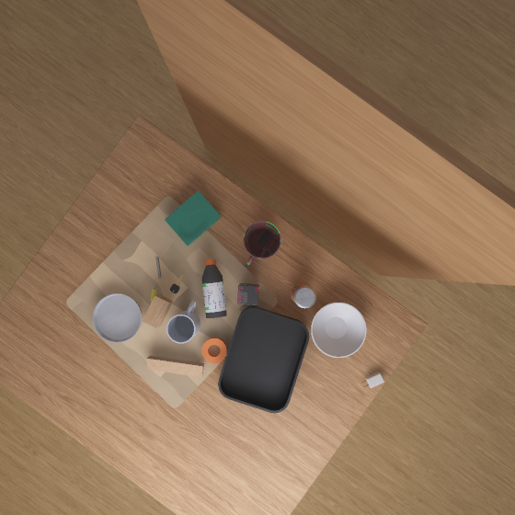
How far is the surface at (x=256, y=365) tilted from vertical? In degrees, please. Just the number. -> 90
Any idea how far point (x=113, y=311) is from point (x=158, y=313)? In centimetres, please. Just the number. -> 14.0
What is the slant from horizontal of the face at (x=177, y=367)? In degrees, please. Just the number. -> 42
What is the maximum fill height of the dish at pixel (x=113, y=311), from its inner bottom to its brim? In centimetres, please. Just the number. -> 1.7
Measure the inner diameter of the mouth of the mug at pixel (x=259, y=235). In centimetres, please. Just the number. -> 8.8
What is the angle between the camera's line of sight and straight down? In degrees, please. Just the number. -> 1
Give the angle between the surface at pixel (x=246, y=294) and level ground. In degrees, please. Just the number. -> 0
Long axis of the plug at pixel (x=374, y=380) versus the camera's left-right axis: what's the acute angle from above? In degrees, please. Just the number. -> 24
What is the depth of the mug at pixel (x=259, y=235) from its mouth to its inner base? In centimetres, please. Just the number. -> 11.8
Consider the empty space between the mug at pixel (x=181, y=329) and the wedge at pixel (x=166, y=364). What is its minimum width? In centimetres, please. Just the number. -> 6.1
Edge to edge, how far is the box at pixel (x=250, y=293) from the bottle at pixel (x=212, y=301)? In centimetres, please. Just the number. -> 3.5
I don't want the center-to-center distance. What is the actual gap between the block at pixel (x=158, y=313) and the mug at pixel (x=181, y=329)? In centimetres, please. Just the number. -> 2.5
